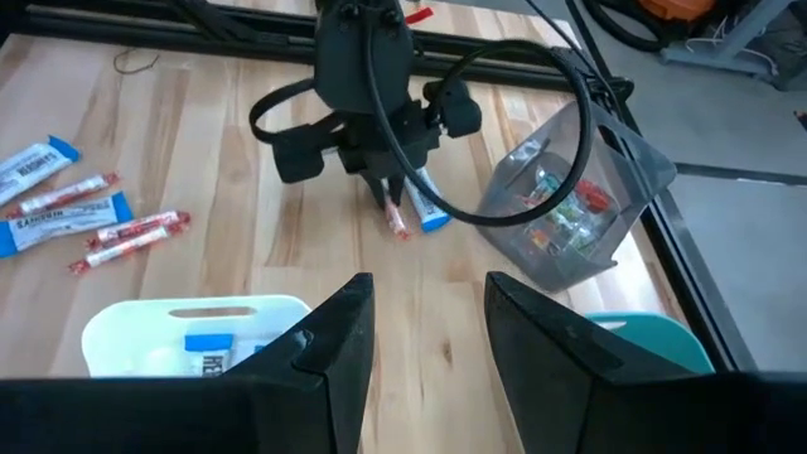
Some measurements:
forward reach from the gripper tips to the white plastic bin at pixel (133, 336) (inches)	5.3
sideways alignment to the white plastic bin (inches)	7.6 to the left
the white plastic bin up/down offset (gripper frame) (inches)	4.5 down
